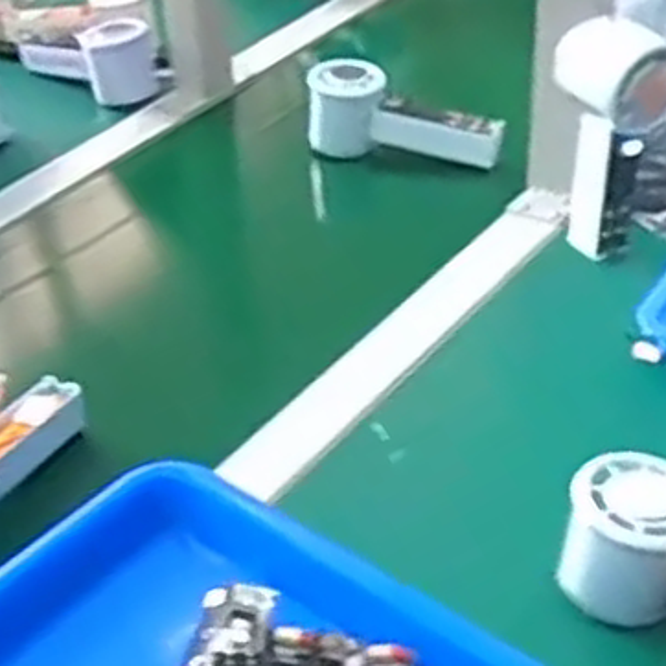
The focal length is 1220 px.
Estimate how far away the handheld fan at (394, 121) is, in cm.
93.6
